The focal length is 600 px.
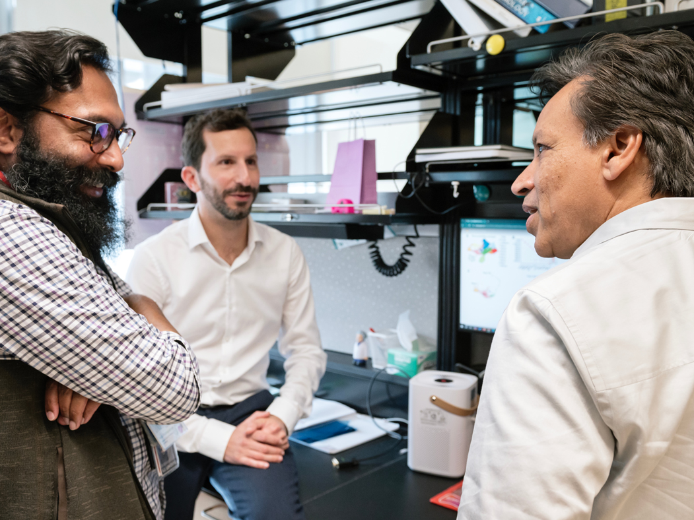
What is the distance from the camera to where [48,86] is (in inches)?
38.8

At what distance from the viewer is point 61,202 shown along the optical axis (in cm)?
101

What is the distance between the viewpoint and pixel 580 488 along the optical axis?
0.60 metres

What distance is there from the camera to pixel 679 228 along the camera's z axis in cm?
68

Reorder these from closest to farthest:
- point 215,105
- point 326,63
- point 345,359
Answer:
point 215,105 < point 345,359 < point 326,63

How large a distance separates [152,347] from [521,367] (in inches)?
22.0

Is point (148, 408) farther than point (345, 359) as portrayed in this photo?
No

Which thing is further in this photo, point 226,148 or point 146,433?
point 226,148

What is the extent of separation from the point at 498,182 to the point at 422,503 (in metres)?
0.83

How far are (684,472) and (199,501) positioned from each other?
1.23 m

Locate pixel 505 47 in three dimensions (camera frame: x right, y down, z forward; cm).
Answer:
(33, -44, 123)

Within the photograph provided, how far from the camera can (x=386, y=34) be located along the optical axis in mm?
3476

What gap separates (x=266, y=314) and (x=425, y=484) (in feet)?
2.13

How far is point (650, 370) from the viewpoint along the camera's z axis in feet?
2.00

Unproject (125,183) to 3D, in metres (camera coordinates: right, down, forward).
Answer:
(-0.76, -0.27, 2.05)

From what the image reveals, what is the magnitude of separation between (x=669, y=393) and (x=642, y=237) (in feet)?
0.56

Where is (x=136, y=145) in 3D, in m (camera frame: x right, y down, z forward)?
(-0.73, -0.40, 2.07)

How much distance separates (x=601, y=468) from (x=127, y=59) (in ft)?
11.1

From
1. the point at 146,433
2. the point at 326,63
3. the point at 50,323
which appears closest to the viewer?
the point at 50,323

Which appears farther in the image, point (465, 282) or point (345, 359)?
point (345, 359)

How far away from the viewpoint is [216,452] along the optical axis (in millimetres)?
1467

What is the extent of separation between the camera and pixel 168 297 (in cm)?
168

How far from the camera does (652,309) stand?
24.5 inches
